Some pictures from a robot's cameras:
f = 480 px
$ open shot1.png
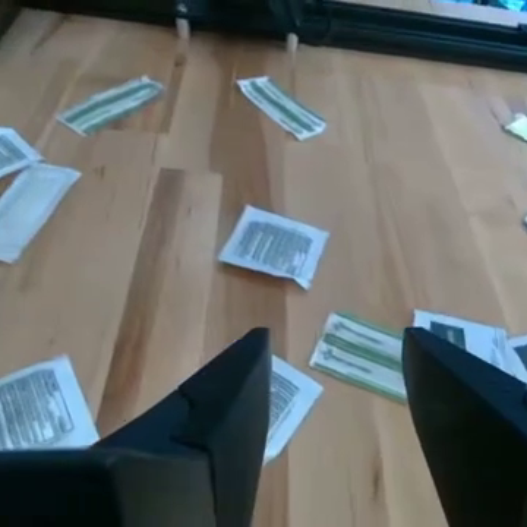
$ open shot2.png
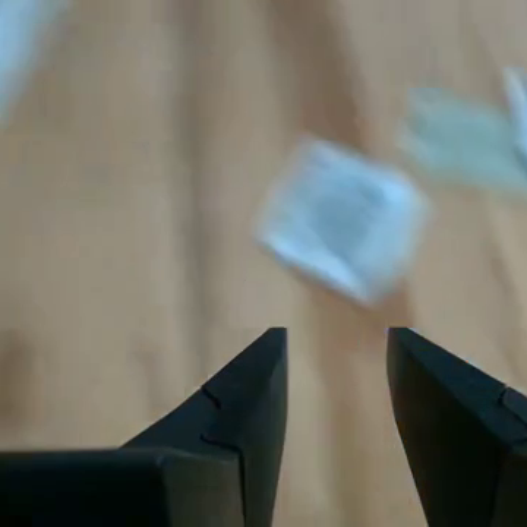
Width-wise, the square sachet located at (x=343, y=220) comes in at 6 centimetres.
